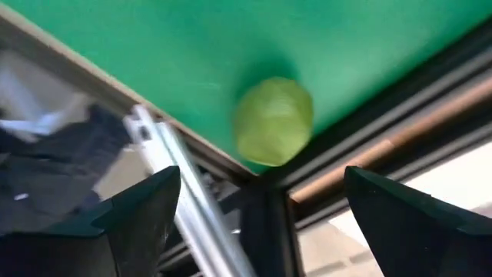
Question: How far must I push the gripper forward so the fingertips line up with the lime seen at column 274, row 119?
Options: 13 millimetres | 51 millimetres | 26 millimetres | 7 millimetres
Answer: 26 millimetres

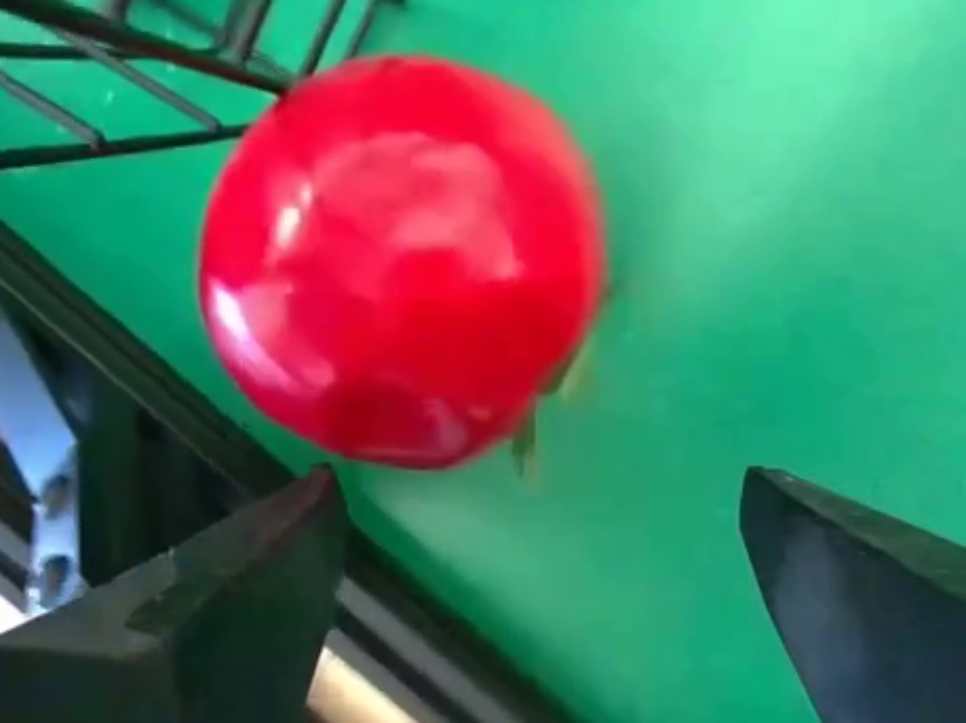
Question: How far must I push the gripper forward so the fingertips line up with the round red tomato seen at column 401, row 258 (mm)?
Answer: 9 millimetres

